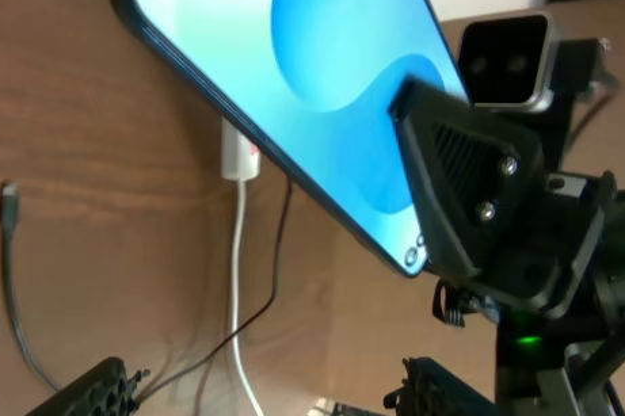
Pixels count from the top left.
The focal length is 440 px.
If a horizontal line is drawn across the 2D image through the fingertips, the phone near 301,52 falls above it.
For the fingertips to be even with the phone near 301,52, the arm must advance 5.1 cm.
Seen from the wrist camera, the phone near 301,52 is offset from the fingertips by 1.0 cm to the right.
